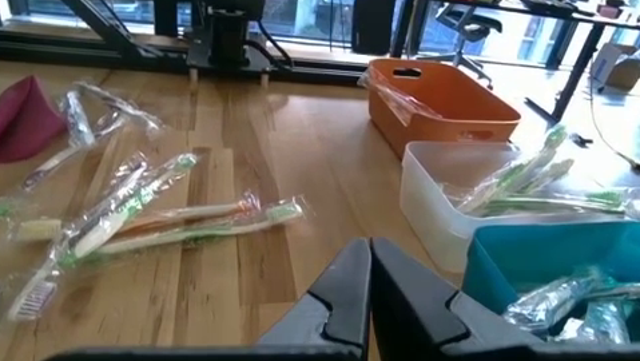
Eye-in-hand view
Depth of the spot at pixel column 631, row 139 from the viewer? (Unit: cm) 300.5
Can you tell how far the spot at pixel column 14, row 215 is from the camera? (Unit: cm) 35.4
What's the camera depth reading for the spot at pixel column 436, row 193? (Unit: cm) 37.0
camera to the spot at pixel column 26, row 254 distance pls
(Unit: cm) 32.2
